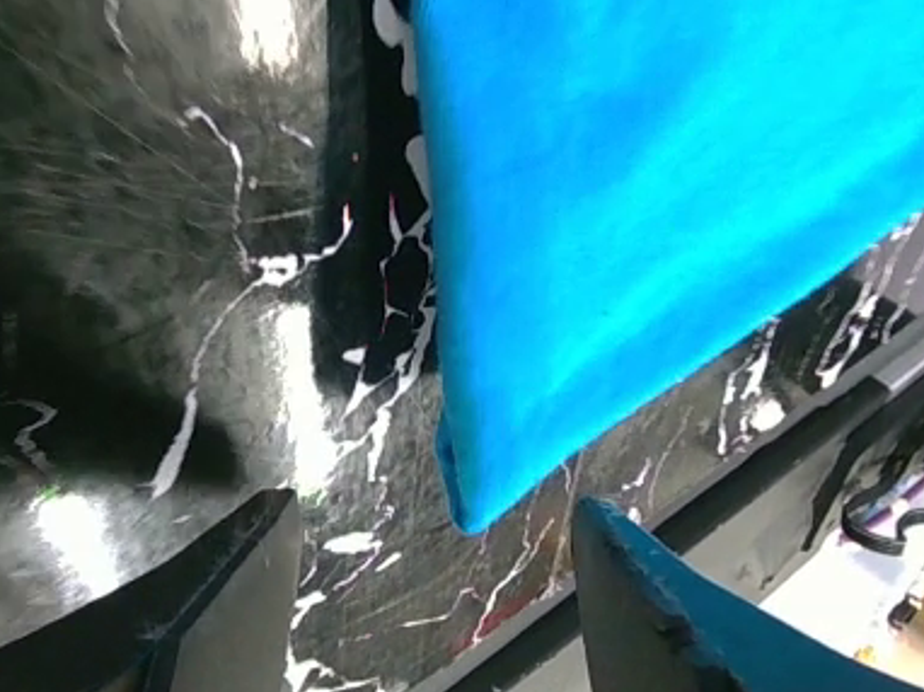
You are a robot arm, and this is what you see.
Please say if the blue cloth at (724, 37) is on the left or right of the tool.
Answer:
right
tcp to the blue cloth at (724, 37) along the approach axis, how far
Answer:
0.052 m
